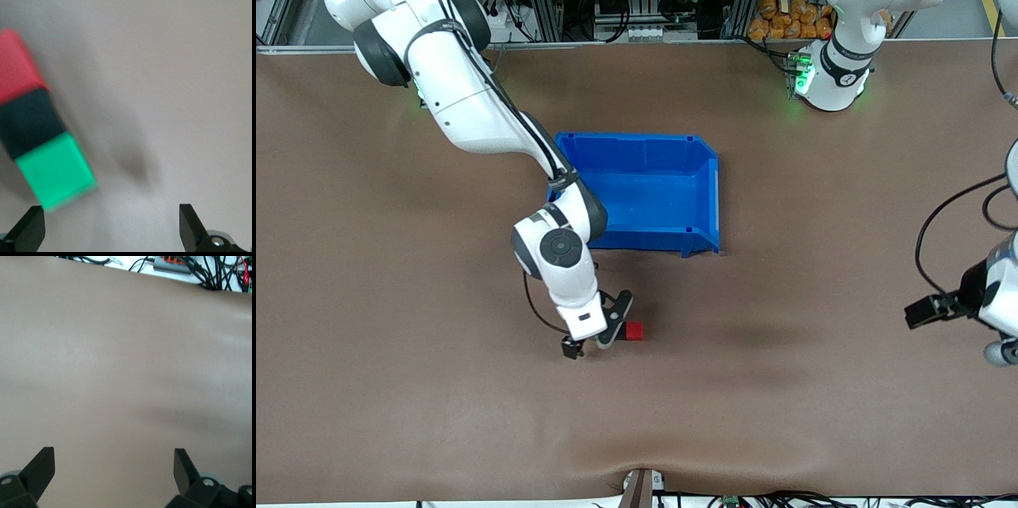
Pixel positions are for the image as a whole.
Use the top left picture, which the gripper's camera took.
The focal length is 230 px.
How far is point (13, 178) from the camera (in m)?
0.167
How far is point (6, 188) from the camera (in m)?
0.167
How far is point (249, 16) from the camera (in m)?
0.202
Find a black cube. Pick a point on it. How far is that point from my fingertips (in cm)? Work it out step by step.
Where the fingertips would meet: at (111, 208), depth ≈ 16.4 cm
Black cube: at (25, 124), depth ≈ 13.0 cm
Ahead = object depth - fingertip depth = 13.0 - 16.4 = -3.4 cm
Right of the fingertips ≈ -4.7 cm
Down from the fingertips ≈ -6.0 cm
Straight-line distance = √(ahead² + right² + down²) = √((-3.4)² + (-4.7)² + (-6.0)²) = 8.3 cm
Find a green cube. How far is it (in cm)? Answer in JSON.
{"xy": [56, 170], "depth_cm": 13.2}
